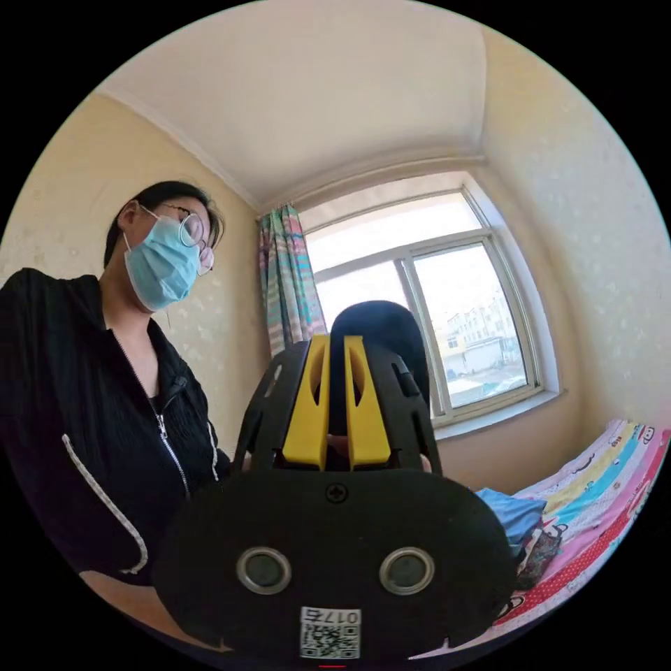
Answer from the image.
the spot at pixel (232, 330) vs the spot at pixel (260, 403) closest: The spot at pixel (260, 403)
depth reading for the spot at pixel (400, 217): 140.1 cm
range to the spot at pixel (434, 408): 112.2 cm
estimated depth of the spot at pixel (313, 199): 144.8 cm
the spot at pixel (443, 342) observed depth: 117.8 cm
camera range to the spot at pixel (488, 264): 112.6 cm
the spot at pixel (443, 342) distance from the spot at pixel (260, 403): 133.4 cm
